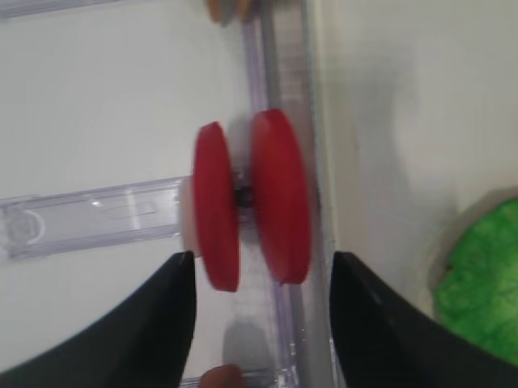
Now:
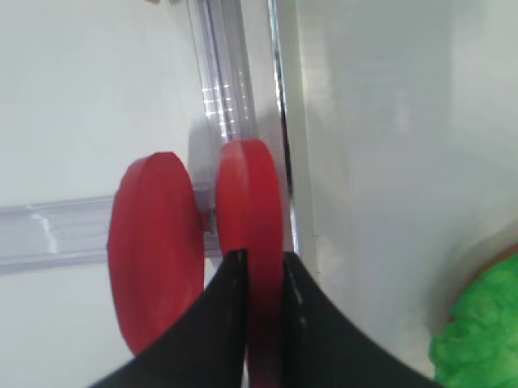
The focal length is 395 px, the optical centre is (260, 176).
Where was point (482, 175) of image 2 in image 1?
[462, 152]
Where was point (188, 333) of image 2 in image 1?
on the gripper
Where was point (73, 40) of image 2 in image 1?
[144, 53]
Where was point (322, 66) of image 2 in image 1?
[335, 70]
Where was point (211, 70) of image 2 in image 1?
[250, 75]
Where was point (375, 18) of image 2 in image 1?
[373, 34]
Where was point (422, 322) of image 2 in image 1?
[425, 283]
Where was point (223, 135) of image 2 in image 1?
hidden
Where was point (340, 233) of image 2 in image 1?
[353, 205]
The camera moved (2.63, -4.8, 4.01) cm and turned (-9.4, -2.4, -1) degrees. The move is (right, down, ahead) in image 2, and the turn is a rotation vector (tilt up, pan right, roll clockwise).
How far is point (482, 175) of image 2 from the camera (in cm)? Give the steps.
Match in image 1: (462, 152)
Lens distortion: small
Corrected for the turn = (462, 152) rotated by (9.4, 2.4, 1) degrees = (489, 88)
Disparity in y = 88 - 175 = -87 px
Pixels from centre = 88 - 176 = -88 px
Depth = (focal length * move down - pixels from centre * move ahead) / disparity = (395 * (-4.8) - (-88) * 4.01) / (-87) = (-1896 - (-352.88)) / (-87) = -1543.12 / (-87) = 17.7 cm
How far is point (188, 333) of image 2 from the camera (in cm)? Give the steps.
Match in image 1: it moves with the camera, so can't triangulate
Estimated depth ~ 7.4 cm
